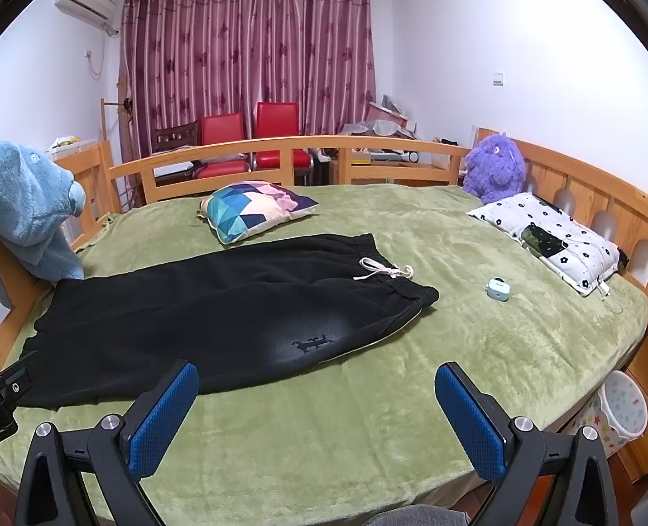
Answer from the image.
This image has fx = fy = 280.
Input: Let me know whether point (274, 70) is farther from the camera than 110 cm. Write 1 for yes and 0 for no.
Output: 1
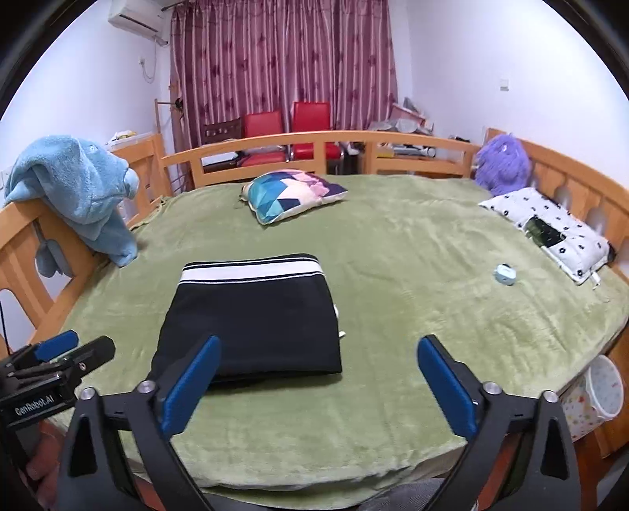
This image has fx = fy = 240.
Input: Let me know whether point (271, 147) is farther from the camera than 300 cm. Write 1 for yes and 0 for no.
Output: 0
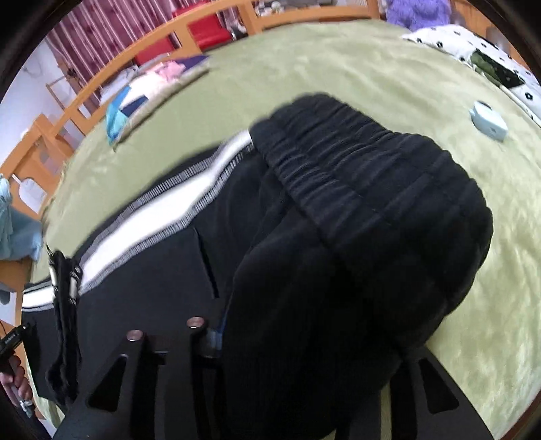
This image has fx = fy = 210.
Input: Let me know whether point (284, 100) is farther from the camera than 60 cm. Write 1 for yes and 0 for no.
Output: 0
